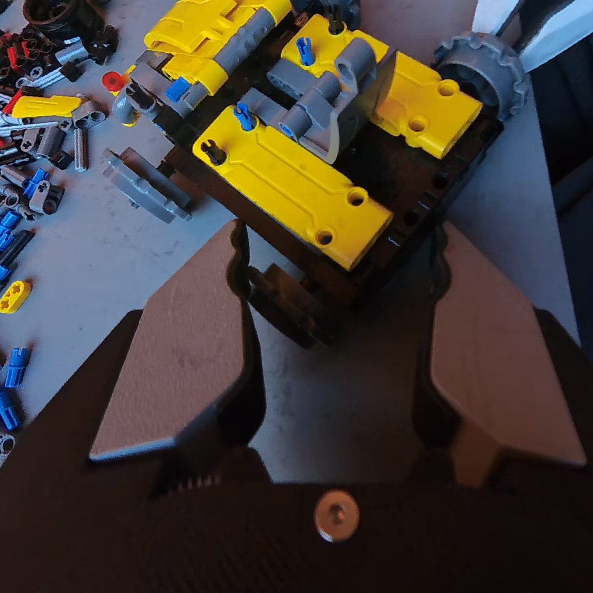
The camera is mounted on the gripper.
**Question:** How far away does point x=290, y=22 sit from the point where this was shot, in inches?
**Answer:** 5.2 inches

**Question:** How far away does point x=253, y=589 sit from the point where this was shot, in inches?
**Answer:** 1.9 inches

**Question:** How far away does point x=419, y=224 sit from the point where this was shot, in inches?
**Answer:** 4.6 inches

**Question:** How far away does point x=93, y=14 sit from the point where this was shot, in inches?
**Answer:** 8.0 inches

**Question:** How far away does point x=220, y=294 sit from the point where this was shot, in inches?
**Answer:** 3.8 inches

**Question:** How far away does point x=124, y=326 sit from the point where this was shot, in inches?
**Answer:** 3.6 inches

